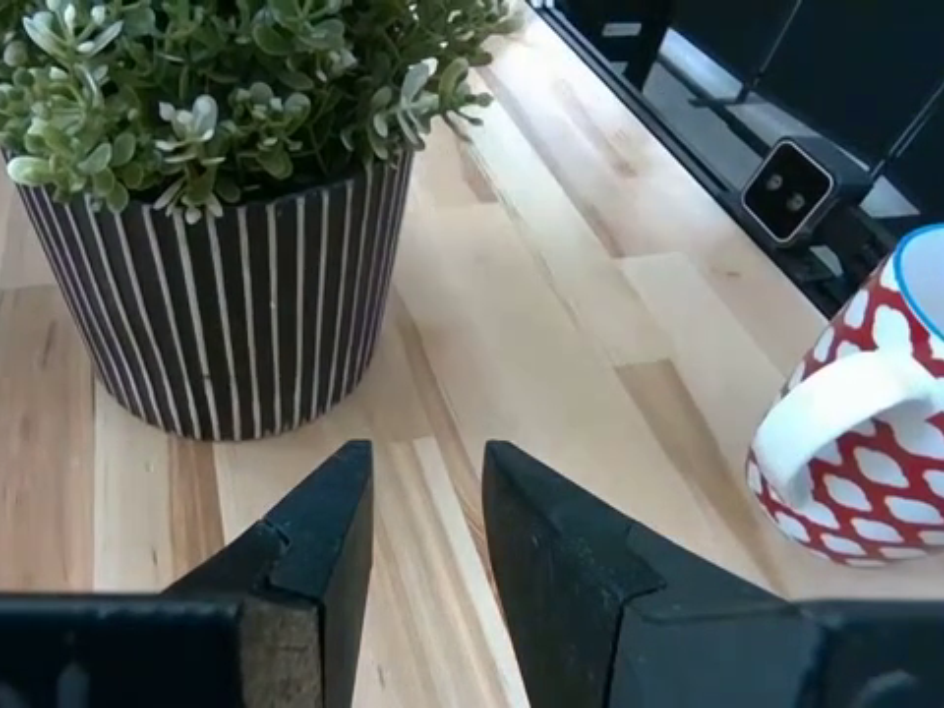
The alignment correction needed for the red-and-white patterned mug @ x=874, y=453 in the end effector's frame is 14 centimetres right and 4 centimetres down.
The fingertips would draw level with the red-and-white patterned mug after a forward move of 8 centimetres.
